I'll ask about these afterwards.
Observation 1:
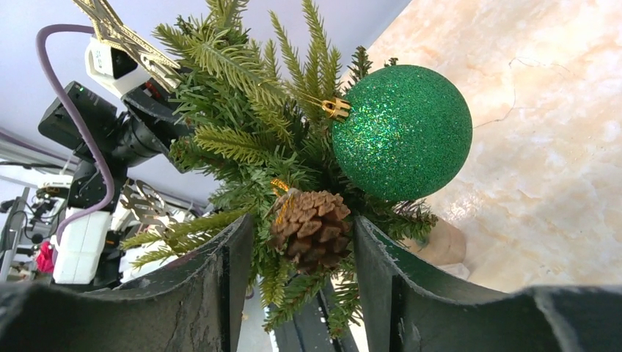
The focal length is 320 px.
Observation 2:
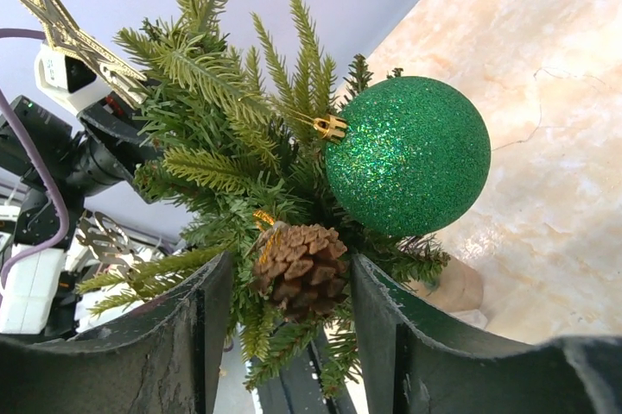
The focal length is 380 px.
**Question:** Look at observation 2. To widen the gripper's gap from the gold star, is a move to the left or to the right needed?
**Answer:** Right

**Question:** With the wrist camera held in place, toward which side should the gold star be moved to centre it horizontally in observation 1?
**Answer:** Right

